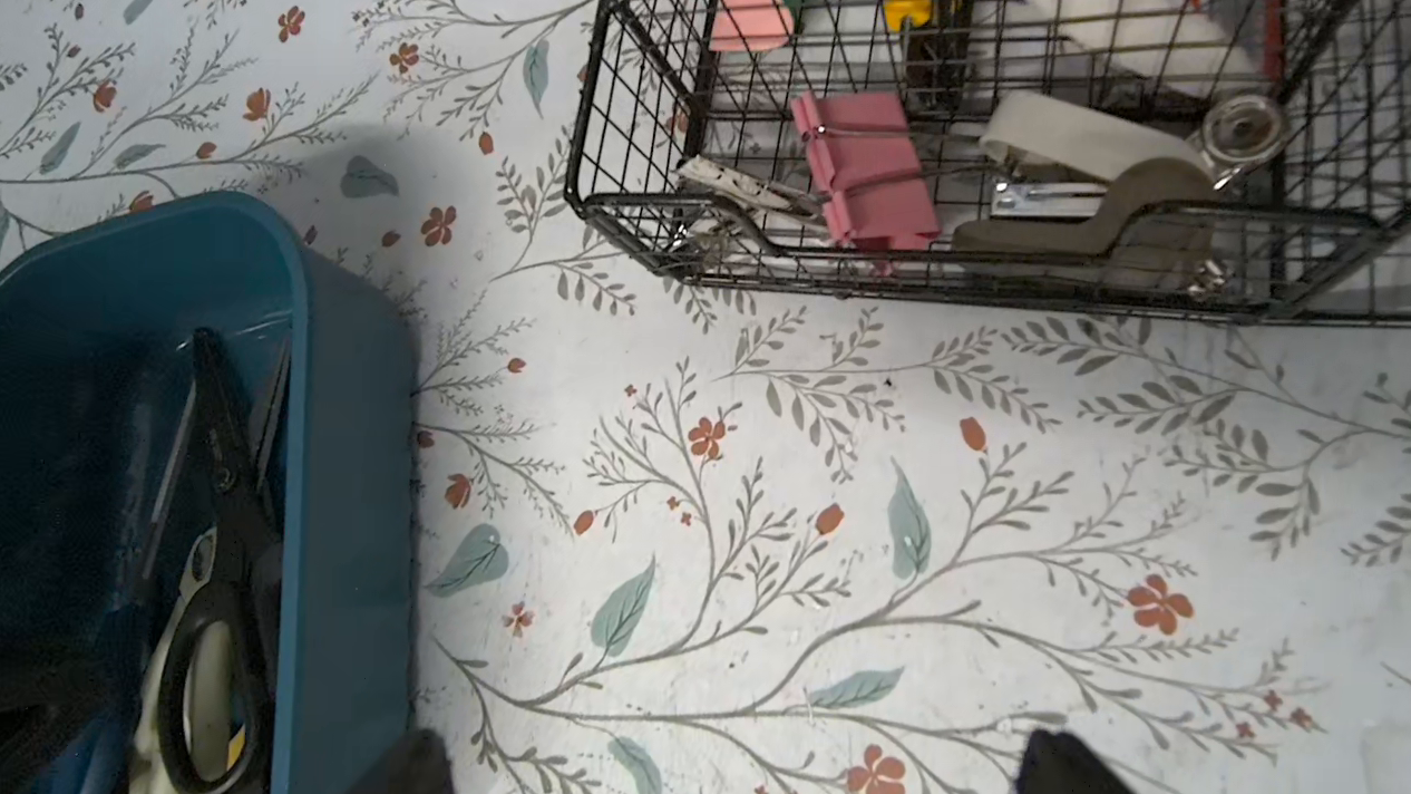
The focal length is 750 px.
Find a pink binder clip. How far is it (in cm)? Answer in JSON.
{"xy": [865, 164], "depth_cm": 22.7}
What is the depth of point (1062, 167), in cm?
21.2
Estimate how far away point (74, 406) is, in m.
0.30
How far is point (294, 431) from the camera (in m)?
0.22
